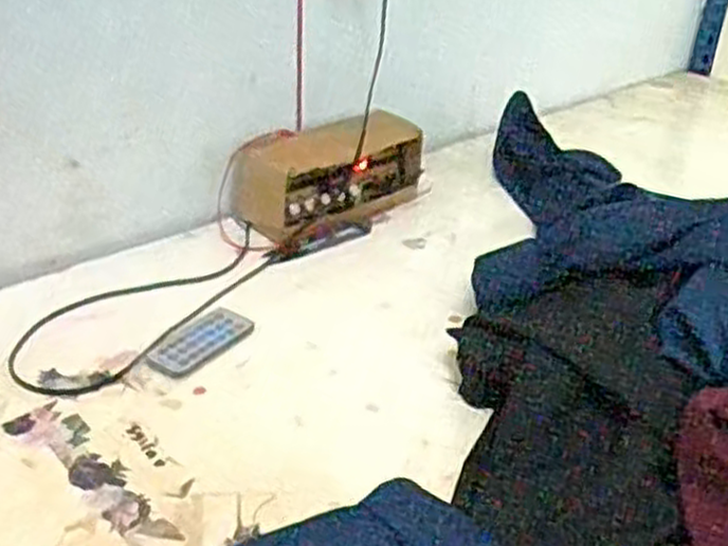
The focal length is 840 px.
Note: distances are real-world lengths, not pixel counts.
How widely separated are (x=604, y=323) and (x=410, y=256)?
9.78 inches

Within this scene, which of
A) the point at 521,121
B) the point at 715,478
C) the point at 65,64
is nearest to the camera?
the point at 715,478

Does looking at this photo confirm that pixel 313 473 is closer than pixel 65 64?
Yes

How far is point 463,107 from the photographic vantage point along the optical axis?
0.993 meters

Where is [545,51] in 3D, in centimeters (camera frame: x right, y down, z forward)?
(22.6, -27.6, 105.2)

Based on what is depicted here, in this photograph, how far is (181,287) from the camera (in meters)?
0.698

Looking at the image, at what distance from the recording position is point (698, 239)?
590 millimetres

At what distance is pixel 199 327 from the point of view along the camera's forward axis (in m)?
0.652

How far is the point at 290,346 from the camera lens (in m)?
0.639

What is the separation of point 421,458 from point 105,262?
0.346m

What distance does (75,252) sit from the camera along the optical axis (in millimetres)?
742

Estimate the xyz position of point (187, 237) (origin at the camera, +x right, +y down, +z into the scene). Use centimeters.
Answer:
(-16.2, -3.3, 76.9)

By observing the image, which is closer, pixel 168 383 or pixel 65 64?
pixel 168 383

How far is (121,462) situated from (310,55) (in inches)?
17.34

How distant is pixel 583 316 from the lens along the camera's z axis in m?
0.556

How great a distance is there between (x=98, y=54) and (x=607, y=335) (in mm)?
460

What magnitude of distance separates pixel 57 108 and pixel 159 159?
107 millimetres

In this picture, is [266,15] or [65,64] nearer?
[65,64]

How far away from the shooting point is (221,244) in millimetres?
757

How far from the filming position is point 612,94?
1.159 m

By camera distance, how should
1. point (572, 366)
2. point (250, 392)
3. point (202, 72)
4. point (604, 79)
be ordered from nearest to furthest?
point (572, 366), point (250, 392), point (202, 72), point (604, 79)

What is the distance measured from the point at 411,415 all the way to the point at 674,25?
86.3 cm

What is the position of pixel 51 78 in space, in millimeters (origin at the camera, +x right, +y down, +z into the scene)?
(-251, -156, 668)
